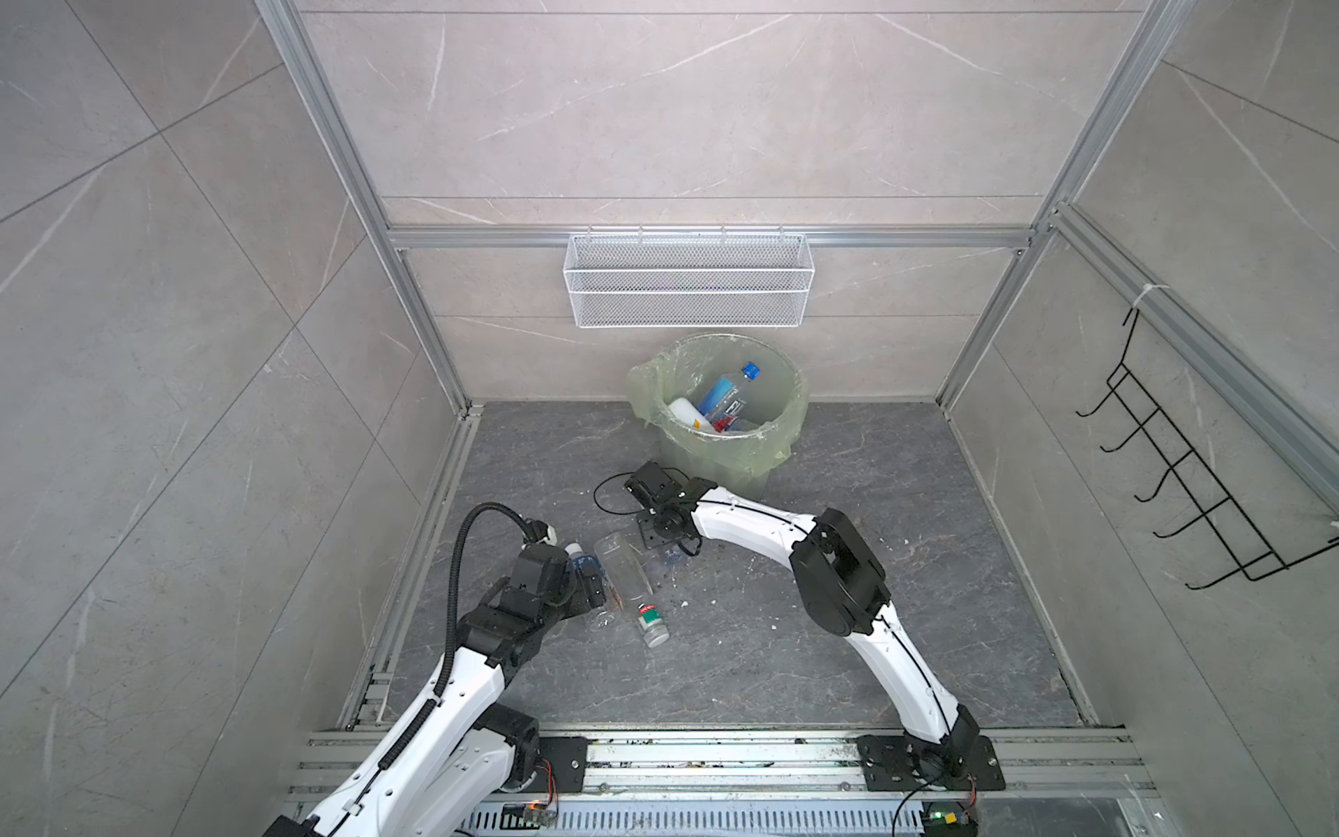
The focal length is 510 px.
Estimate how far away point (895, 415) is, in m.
1.21
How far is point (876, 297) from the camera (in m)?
1.05
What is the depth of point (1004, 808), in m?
0.72
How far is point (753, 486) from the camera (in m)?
0.96
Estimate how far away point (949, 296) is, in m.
1.04
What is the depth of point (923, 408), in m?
1.23
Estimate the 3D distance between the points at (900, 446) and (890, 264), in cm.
39.9
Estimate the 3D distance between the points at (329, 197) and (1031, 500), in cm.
135.9
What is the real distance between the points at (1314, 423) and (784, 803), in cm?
77.8
